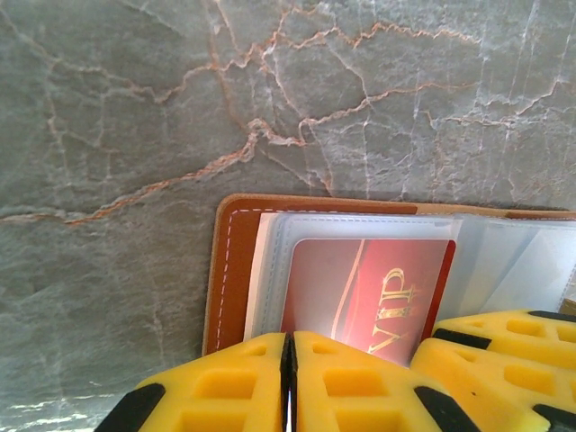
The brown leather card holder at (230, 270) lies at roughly 3 inches from the camera.
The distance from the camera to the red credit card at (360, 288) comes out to 4 inches.
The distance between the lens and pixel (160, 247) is 3 inches.
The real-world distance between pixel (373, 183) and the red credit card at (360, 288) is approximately 1 inch.
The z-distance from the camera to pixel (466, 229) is 4 inches.
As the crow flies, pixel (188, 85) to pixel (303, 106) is 1 inch.
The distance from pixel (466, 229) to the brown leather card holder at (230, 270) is 3 inches.
